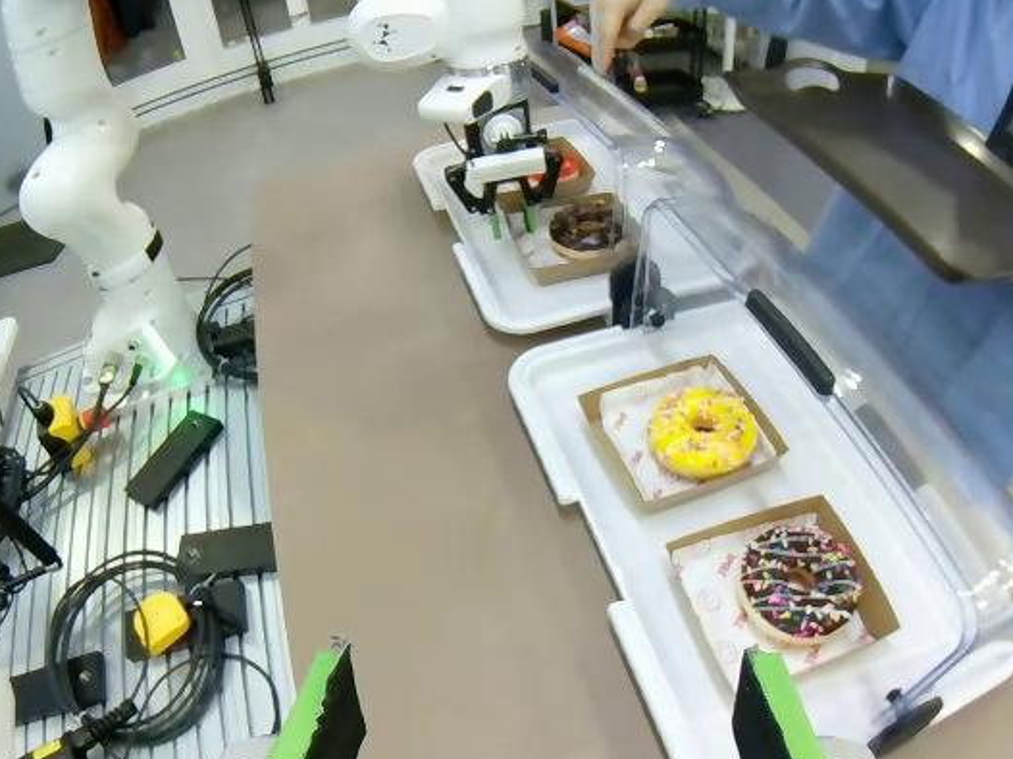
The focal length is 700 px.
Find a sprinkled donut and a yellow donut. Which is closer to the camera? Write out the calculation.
Sprinkled donut: at (802, 584), depth ≈ 47.8 cm
Yellow donut: at (701, 430), depth ≈ 59.3 cm
Depths: 47.8 < 59.3
Answer: sprinkled donut
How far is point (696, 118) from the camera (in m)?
3.188
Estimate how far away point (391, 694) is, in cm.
49.3
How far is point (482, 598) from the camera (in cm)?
53.7
